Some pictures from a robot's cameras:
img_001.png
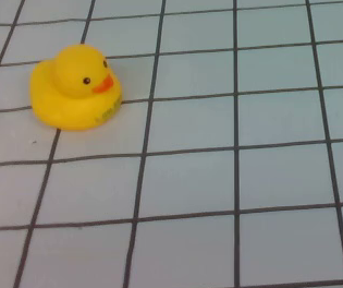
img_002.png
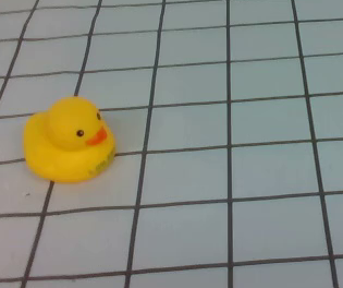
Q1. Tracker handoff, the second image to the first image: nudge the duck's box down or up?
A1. up

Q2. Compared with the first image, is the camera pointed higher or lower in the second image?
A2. higher

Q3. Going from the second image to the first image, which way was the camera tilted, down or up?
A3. down

